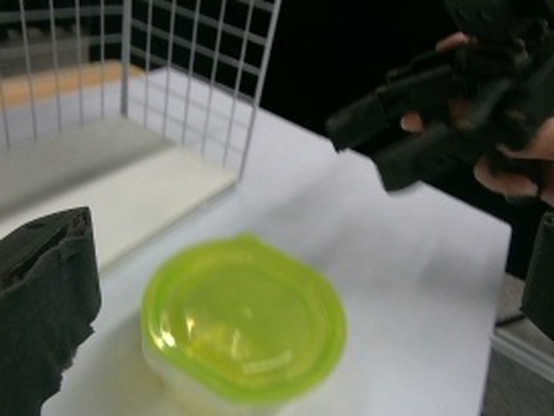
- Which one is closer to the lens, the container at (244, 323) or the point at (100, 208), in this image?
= container at (244, 323)
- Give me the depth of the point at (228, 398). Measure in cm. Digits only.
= 18.2
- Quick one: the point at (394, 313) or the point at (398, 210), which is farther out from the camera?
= point at (398, 210)
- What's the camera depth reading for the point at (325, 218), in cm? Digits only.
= 42.1
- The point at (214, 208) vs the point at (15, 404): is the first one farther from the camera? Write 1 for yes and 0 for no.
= 1
